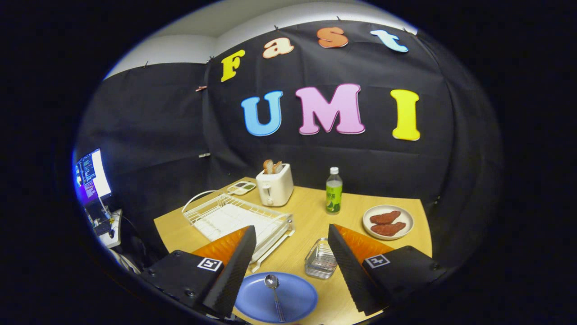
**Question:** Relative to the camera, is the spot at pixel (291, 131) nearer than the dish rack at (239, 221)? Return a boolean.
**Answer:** false

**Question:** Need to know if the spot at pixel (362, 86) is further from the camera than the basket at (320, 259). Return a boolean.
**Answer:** true

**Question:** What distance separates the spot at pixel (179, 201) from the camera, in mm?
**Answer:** 852 mm

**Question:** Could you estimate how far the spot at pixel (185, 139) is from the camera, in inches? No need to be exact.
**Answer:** 34 in

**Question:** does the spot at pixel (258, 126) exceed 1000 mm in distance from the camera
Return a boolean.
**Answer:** false

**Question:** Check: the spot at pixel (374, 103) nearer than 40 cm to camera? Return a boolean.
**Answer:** false

